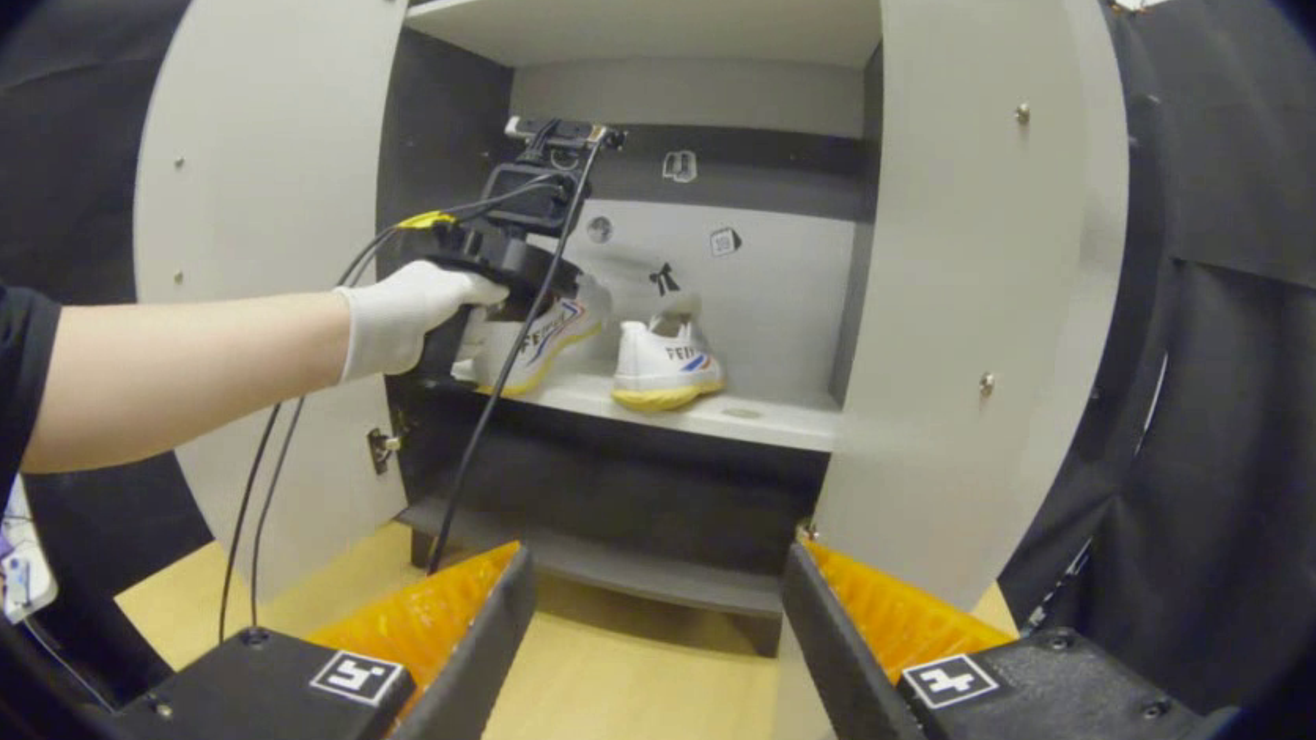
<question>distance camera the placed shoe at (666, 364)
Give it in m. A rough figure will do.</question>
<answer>0.42 meters from the camera.</answer>
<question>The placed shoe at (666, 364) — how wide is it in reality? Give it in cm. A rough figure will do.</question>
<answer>Approximately 9 centimeters.</answer>
